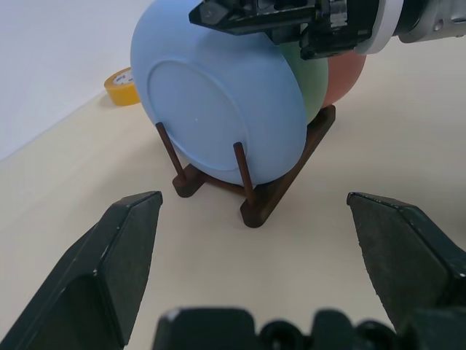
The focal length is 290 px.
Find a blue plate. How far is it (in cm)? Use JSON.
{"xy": [219, 89], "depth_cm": 19.9}
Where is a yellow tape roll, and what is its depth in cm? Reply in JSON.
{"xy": [120, 87], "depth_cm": 52.4}
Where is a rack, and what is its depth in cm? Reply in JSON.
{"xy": [263, 197], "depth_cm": 27.5}
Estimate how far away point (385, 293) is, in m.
0.080
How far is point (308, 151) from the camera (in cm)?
32.2
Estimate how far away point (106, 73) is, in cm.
63.7
